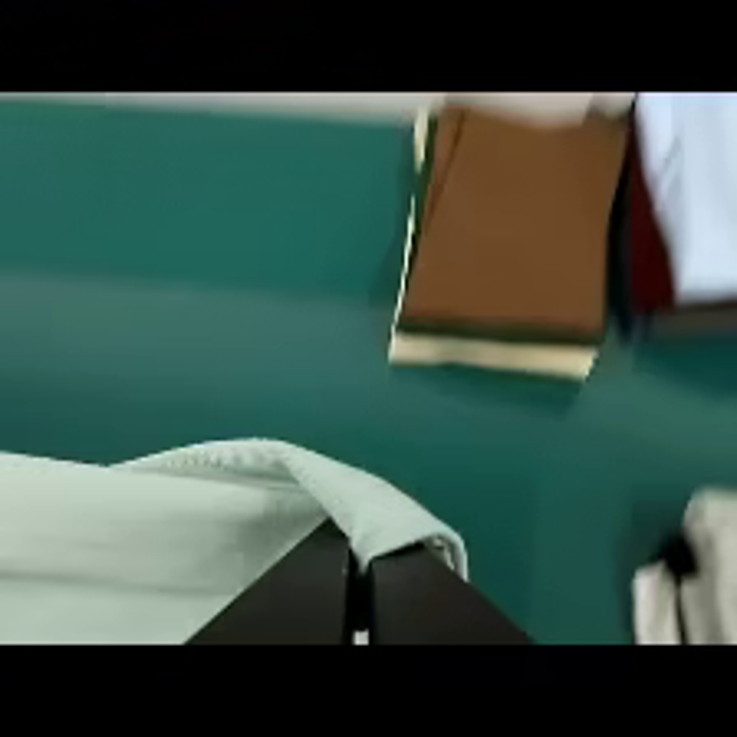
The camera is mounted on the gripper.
Q: Say the depth of the surface at (363, 363). Roughly is fine. Tell me briefly.
A: 27 in.
Q: The surface at (110, 412) is how far from the camera? Roughly is fine. Tell me briefly.
A: I'd say 26 in.
Q: Let me know the depth of the surface at (547, 304). Roughly is fine. Tell me briefly.
A: Roughly 26 in.
Q: Could you estimate how far the surface at (212, 324) is from the camera? Roughly is fine. Tell me briefly.
A: That's 28 in.
Q: Measure the straight-line distance from the surface at (396, 554) to the surface at (110, 412). Roughly is fine. Tell me briefly.
A: They're about 22 in apart.
Q: camera to the surface at (294, 370) longer than camera to the surface at (396, 554)?
A: Yes
Q: Find the depth of the surface at (333, 356). Roughly is fine. Tell me briefly.
A: 27 in, roughly.
